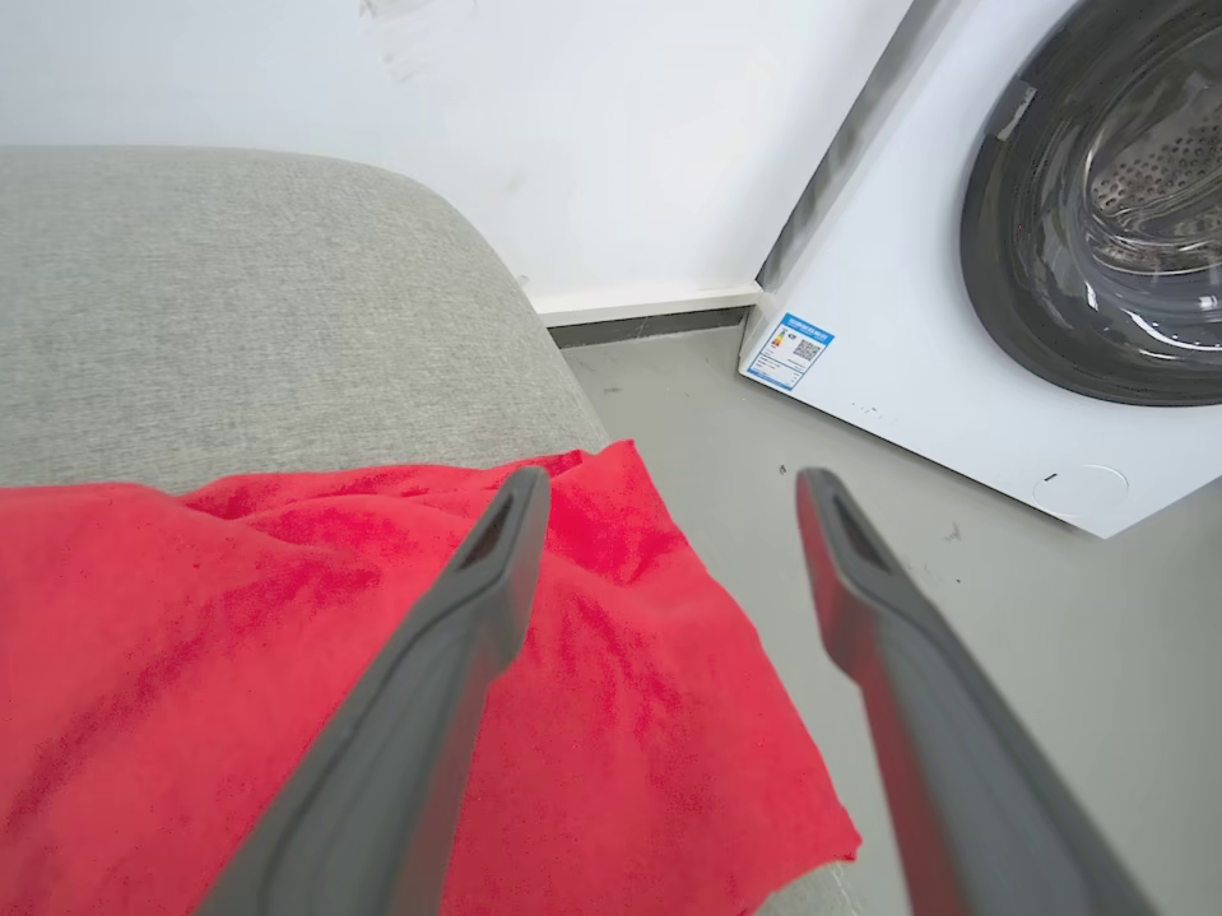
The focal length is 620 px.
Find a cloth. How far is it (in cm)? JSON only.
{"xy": [117, 637], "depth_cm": 12.3}
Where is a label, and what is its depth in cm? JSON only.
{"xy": [797, 344], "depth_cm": 77.1}
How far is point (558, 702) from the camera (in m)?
0.154
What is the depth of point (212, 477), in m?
0.187
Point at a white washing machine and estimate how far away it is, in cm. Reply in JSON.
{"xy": [1130, 242], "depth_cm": 60.1}
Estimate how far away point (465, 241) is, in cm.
33.9
